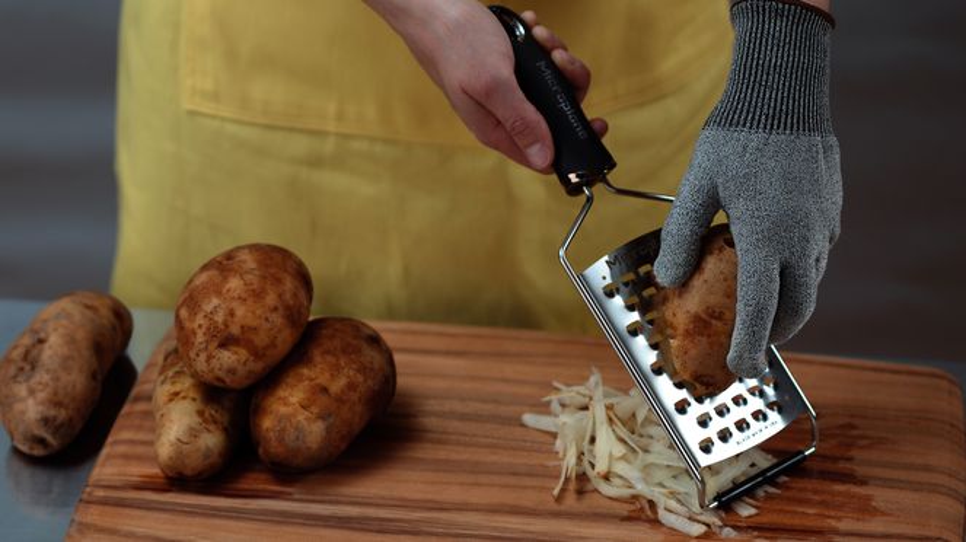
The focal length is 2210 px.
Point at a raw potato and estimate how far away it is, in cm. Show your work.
Pixel: (701, 318)
Edge pixels: (691, 391), (717, 226)
Span in the image = sqrt((717 - 691)^2 + (391 - 226)^2) = 167 px
Actual span: about 8.3 cm
Distance from the camera = focal length * actual span / span in the image = 2210 * 8.3 / 167 = 109.8 cm
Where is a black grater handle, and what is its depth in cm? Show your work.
Pixel: (557, 108)
Edge pixels: (501, 6), (593, 184)
Span in the image = sqrt((593 - 501)^2 + (184 - 6)^2) = 200 px
Actual span: about 10.4 cm
Distance from the camera = focal length * actual span / span in the image = 2210 * 10.4 / 200 = 114.9 cm
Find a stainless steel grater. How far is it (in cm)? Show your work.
Pixel: (635, 290)
Edge pixels: (491, 6), (754, 487)
Span in the image = sqrt((754 - 491)^2 + (487 - 6)^2) = 548 px
Actual span: about 27.9 cm
Distance from the camera = focal length * actual span / span in the image = 2210 * 27.9 / 548 = 112.5 cm
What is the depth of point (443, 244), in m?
1.340
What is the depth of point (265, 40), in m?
1.308
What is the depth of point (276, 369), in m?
1.144
